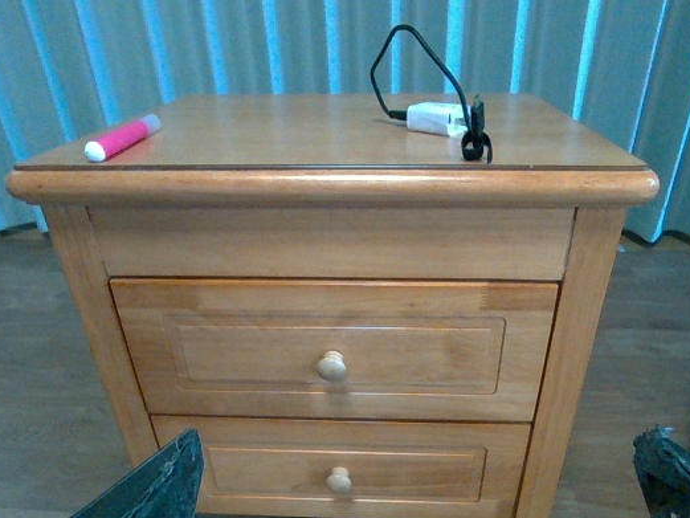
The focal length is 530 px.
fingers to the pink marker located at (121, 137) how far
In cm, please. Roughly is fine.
43

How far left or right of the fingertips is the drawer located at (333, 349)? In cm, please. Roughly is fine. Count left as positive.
+4

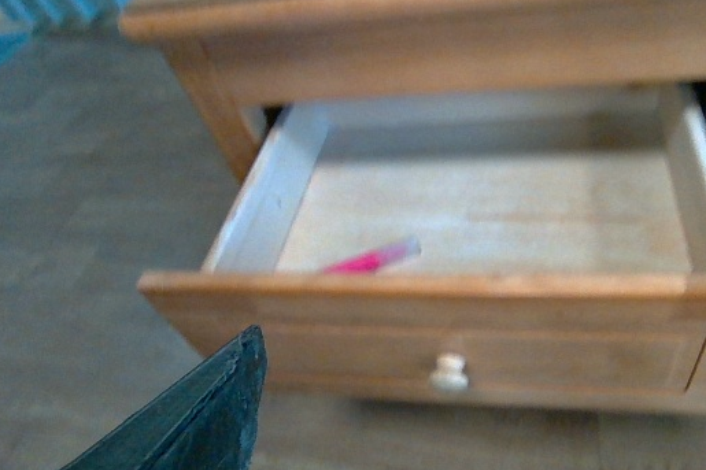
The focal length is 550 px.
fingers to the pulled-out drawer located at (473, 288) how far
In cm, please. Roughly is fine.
19

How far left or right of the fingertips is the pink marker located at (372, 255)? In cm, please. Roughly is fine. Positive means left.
+6

